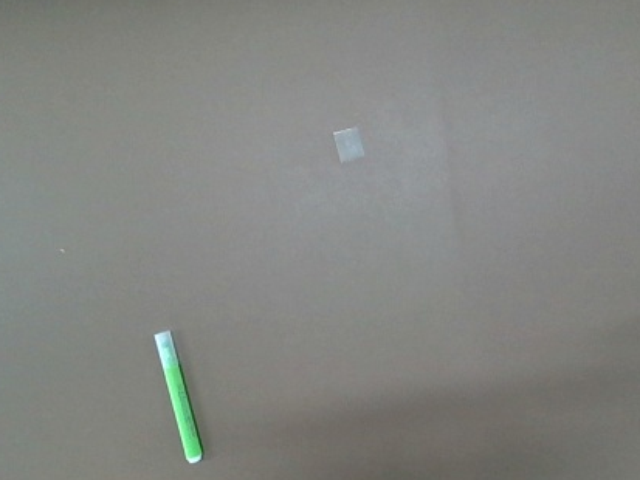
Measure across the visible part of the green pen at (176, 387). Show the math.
True size ≈ 13.2 cm
Opposite edges: (162, 331), (196, 462)
Size in pixels = √((196 - 162)² + (462 - 331)²) = 135 px
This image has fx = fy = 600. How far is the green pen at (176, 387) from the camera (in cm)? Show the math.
Distance from the camera = focal length × true size / size in pixels = 600 × 13.2 / 135 = 58.7 cm
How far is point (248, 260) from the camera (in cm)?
58.3
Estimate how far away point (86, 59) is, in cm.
58.2
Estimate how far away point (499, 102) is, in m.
0.57
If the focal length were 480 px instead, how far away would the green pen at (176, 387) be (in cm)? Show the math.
Distance from the camera = focal length × true size / size in pixels = 480 × 13.2 / 135 = 46.9 cm
